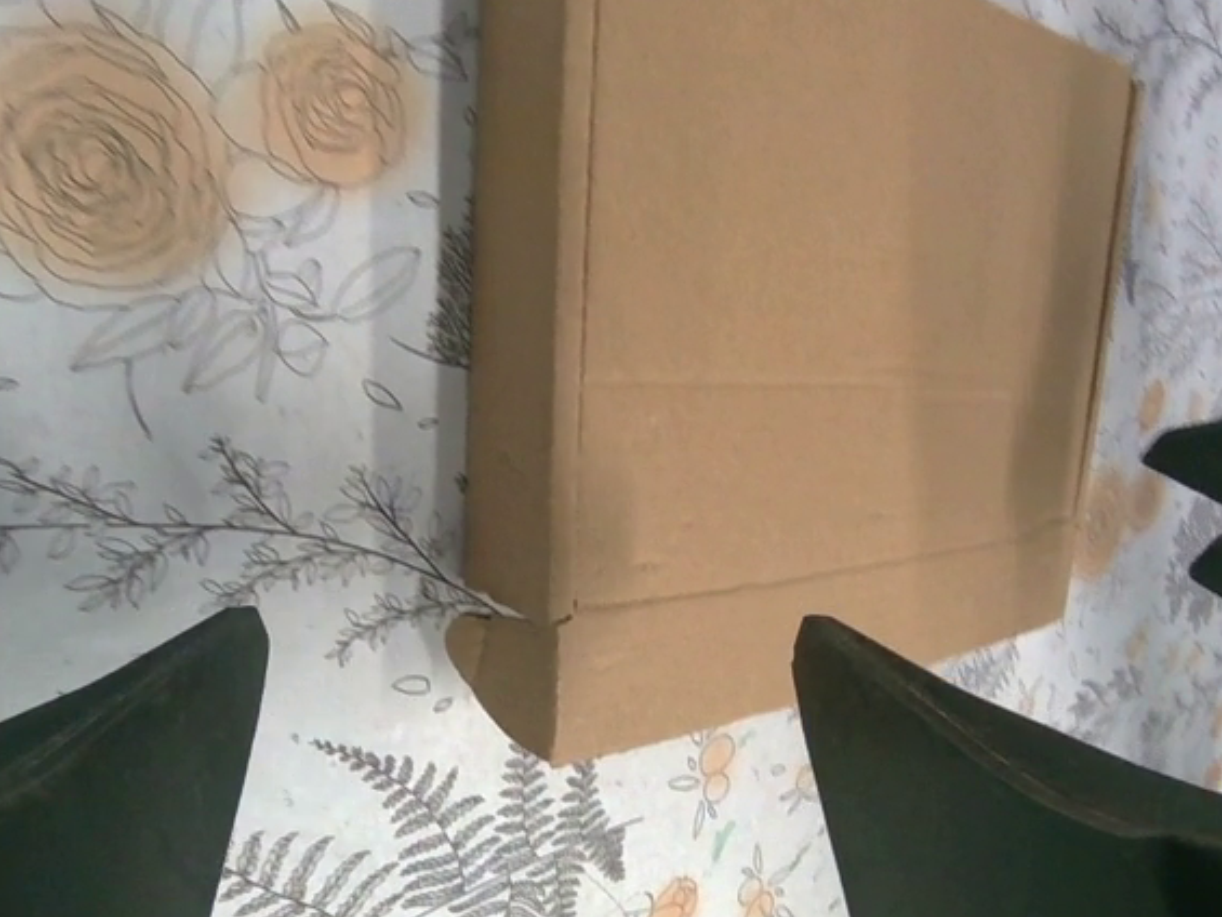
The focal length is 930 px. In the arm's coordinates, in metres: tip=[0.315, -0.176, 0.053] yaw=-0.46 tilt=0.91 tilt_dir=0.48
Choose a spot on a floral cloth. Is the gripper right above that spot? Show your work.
Floral cloth: at (48, 245)
Where the gripper would land: (398, 576)
Error right in the image ≈ -0.058 m
Error up in the image ≈ 0.061 m
Image right, in the arm's axes = (cos(yaw), sin(yaw)) = (cos(-0.46), sin(-0.46)) = (0.896, -0.444)
Image up, in the arm's axes = (-sin(yaw), cos(yaw)) = (0.444, 0.896)
Move = error right * image right + error up * image up = -0.058 * (0.896, -0.444) + 0.061 * (0.444, 0.896) = (-0.025, 0.080) m
Goal = tip + move = (0.315, -0.176) + (-0.025, 0.080) = (0.290, -0.096) m
Distance to move = sqrt((-0.025)^2 + 0.080^2) = 0.084 m
Lined up (within 0.02 m)? 0.084 >= 0.02, so no
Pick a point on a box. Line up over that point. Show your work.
Box: at (801, 191)
Where the gripper would land: (398, 576)
Error right in the image ≈ 0.075 m
Error up in the image ≈ 0.076 m
Image right, in the arm's axes = (cos(yaw), sin(yaw)) = (cos(-0.46), sin(-0.46)) = (0.896, -0.444)
Image up, in the arm's axes = (-sin(yaw), cos(yaw)) = (0.444, 0.896)
Move = error right * image right + error up * image up = 0.075 * (0.896, -0.444) + 0.076 * (0.444, 0.896) = (0.101, 0.035) m
Goal = tip + move = (0.315, -0.176) + (0.101, 0.035) = (0.416, -0.141) m
Distance to move = sqrt(0.101^2 + 0.035^2) = 0.107 m
Already lined up (within 0.02 m)? 0.107 >= 0.02, so no
